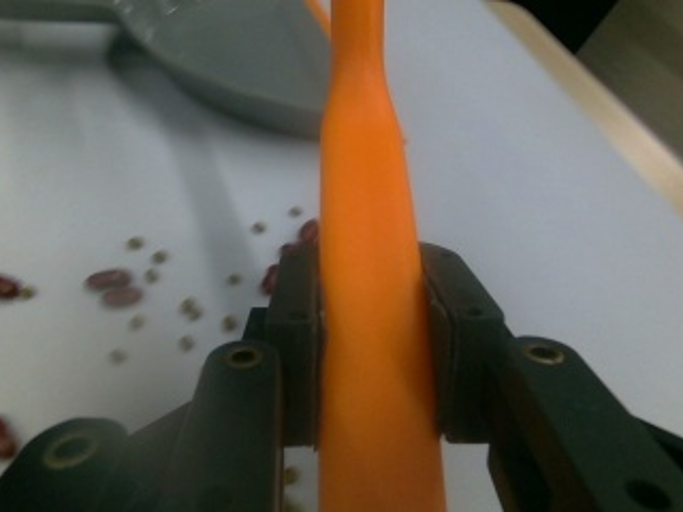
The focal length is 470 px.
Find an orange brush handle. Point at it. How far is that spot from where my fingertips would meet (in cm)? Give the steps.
Where the fingertips would meet: pixel (362, 282), depth ≈ 11.2 cm
Orange brush handle: pixel (380, 464), depth ≈ 7.4 cm
Forward = object depth - fingertip depth = 7.4 - 11.2 = -3.8 cm
Right of the fingertips ≈ 0.0 cm
Down from the fingertips ≈ 2.7 cm
Straight-line distance = √(forward² + right² + down²) = √((-3.8)² + 0.0² + 2.7²) = 4.7 cm
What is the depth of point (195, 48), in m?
0.279
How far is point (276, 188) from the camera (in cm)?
22.9
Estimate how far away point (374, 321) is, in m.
0.083
